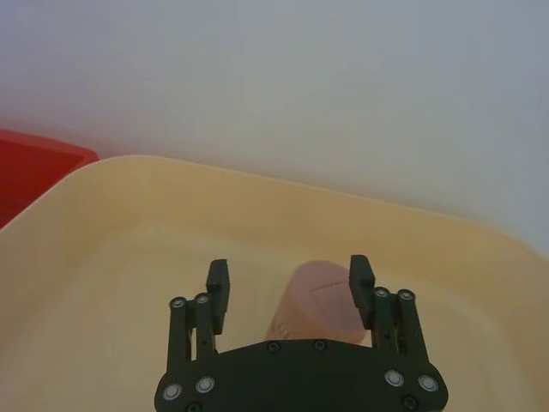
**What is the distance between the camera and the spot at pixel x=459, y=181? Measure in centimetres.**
24.8 centimetres.

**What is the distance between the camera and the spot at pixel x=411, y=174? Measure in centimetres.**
25.6 centimetres.

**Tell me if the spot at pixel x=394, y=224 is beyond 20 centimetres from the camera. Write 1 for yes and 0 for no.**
1

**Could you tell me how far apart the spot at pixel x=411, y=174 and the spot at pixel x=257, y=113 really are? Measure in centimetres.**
12.7 centimetres.

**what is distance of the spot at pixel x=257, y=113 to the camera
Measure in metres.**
0.263 metres.

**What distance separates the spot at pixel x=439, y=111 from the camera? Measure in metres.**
0.224 metres.

